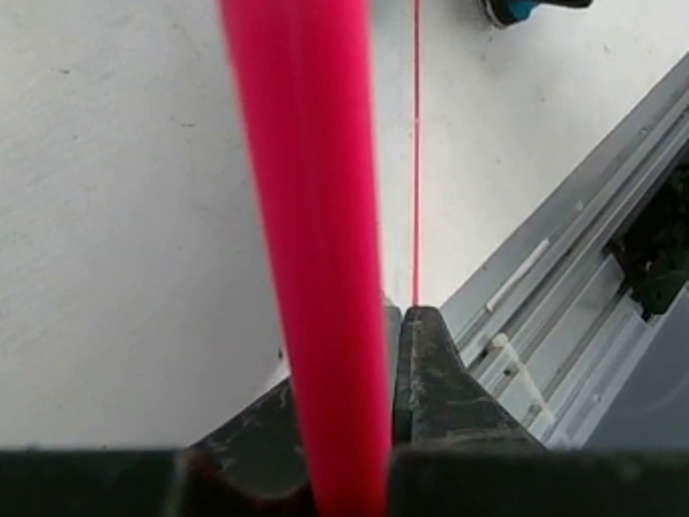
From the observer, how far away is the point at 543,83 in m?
0.52

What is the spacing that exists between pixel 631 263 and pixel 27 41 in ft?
1.31

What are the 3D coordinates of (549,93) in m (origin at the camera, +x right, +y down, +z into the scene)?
(0.139, -0.112, 0.519)

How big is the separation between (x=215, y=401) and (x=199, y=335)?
0.03 metres

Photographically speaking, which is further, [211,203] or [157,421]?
[211,203]

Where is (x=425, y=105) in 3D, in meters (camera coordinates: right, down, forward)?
(0.048, -0.089, 0.453)

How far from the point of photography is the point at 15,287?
319mm

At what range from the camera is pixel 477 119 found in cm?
47.6

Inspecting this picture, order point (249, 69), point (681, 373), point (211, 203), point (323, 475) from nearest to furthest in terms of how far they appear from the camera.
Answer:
point (249, 69)
point (323, 475)
point (211, 203)
point (681, 373)

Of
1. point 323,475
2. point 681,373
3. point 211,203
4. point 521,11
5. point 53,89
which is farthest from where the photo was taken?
point 681,373

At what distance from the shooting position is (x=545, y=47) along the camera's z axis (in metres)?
0.52

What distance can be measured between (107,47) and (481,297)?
0.24m

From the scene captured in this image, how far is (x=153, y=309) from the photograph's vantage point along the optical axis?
34.8 cm

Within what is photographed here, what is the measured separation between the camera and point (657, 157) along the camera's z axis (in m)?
0.58

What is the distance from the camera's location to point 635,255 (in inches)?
21.17

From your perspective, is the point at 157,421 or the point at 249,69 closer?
the point at 249,69

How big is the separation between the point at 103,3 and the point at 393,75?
6.34 inches

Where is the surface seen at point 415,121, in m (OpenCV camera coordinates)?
(0.041, -0.079, 0.447)

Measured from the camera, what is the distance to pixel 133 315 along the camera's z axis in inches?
13.50

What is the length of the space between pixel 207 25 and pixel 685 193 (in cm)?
37.0

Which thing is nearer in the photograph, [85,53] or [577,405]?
[85,53]

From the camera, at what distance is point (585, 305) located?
20.05 inches
